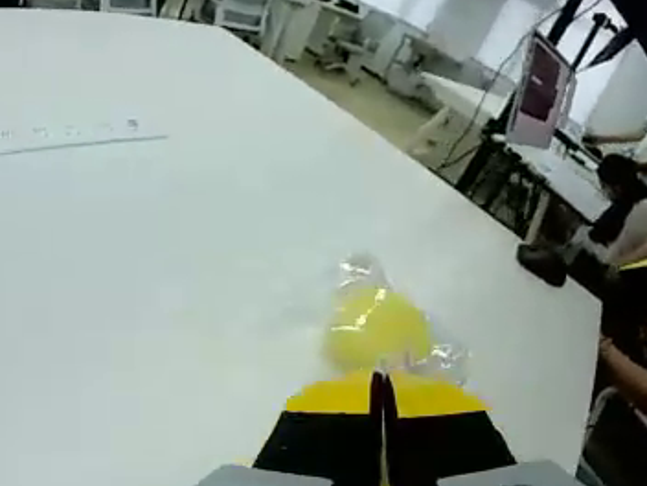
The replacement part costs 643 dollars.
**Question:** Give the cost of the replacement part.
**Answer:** The replacement part costs 643 dollars.

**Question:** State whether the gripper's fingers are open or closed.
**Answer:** Closed or nearly closed

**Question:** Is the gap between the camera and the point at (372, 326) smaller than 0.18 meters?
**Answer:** No

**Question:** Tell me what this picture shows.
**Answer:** A gripper with yellow and black fingers is close to a yellow item in clear plastic on a white table, with desks, chairs and a person in the room behind.

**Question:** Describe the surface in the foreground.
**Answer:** It is a large, plain white tabletop.

